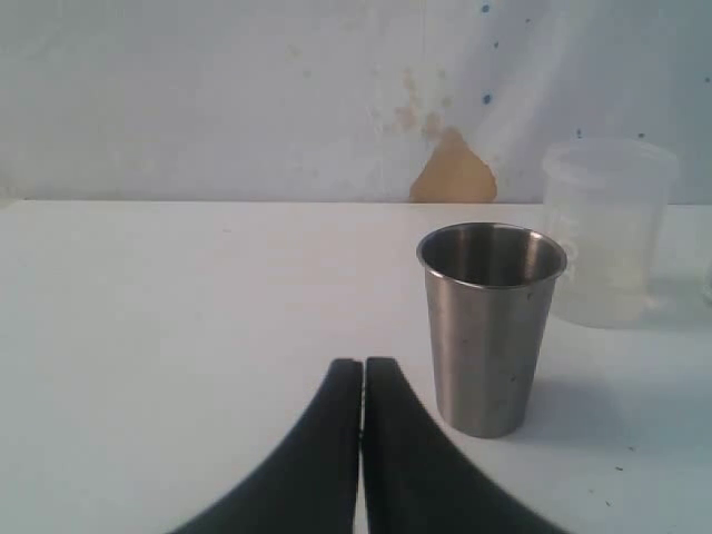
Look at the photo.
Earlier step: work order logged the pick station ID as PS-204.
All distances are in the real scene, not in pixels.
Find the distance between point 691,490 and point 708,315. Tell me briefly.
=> Point 691,490 and point 708,315 are 0.194 m apart.
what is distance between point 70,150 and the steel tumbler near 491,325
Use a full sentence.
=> Measured in 3D, the distance from point 70,150 to the steel tumbler near 491,325 is 0.618 m.
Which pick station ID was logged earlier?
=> The logged pick station ID was PS-204.
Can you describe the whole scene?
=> An empty-looking brushed metal cup stands on a white tabletop, with a translucent plastic container behind it to the right. The pale wall behind has brown stains and a few dark blue spots. Dark gripper fingers come in from the bottom of the frame.
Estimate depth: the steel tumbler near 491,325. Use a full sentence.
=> The z-distance from the camera to the steel tumbler near 491,325 is 0.299 m.
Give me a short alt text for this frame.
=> Metal cup and translucent container on white table
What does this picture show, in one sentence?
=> A wrist camera view of dark gripper fingers over a white table holding a metal cup and a clear plastic container, with a stained pale wall behind.
